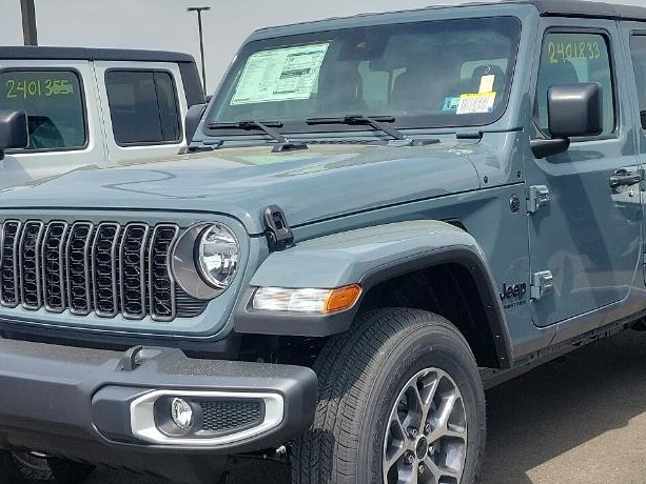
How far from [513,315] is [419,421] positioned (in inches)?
31.0

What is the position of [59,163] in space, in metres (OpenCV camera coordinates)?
(-1.61, -0.48, 6.92)

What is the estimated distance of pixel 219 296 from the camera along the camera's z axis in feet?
11.2

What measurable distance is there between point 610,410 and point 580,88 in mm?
2122

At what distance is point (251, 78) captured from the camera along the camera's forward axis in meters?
5.31

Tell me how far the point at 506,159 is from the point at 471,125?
218 millimetres

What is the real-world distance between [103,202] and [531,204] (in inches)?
67.6

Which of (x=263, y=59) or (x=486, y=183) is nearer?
(x=486, y=183)

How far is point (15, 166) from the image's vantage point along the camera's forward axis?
659 cm

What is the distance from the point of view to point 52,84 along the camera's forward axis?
7.00m

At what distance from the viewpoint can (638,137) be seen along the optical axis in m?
5.26

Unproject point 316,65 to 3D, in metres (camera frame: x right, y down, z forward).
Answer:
(-0.03, -0.79, 5.04)

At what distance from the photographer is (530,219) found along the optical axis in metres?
4.42

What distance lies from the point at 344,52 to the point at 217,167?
117 cm

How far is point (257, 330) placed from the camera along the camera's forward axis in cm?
326

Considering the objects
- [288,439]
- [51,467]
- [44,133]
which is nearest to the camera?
[288,439]

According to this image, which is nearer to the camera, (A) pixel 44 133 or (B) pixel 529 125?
(B) pixel 529 125

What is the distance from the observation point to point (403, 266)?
3.55 metres

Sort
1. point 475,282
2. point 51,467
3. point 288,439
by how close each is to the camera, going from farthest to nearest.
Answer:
1. point 51,467
2. point 475,282
3. point 288,439

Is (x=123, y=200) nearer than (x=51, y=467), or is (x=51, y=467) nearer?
(x=123, y=200)

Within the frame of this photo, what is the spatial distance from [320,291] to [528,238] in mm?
1413

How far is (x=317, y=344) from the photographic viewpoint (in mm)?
3657

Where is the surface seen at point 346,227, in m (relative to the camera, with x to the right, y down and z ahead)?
(0.08, -0.05, 3.70)
